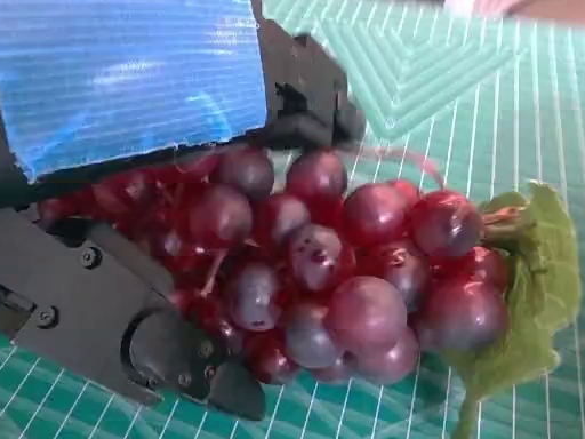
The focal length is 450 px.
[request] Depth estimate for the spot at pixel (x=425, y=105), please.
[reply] approximately 23.3 centimetres
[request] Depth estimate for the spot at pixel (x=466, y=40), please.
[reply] approximately 28.1 centimetres
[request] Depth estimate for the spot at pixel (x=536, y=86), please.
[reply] approximately 24.8 centimetres
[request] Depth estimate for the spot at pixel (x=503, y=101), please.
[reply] approximately 23.8 centimetres
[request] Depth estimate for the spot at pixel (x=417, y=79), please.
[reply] approximately 24.9 centimetres
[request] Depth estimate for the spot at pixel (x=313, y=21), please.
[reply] approximately 29.2 centimetres
